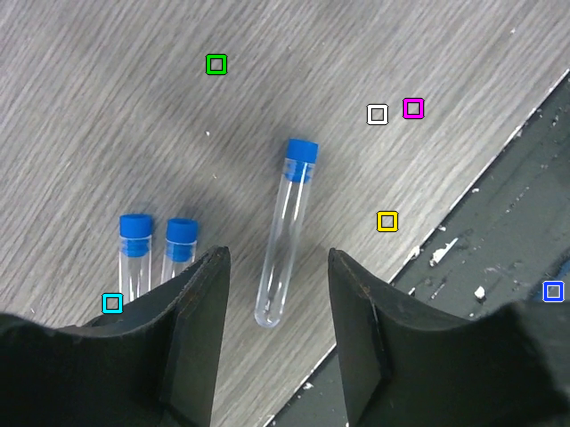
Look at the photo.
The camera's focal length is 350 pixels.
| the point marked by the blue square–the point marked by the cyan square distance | 20.9 centimeters |
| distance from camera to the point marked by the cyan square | 16.1 centimeters |
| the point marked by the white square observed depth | 15.1 centimeters |
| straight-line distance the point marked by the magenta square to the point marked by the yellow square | 5.1 centimeters |
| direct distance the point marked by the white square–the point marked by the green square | 7.1 centimeters |
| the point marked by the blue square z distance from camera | 16.6 centimeters |
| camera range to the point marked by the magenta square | 15.1 centimeters |
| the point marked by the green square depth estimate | 14.5 centimeters |
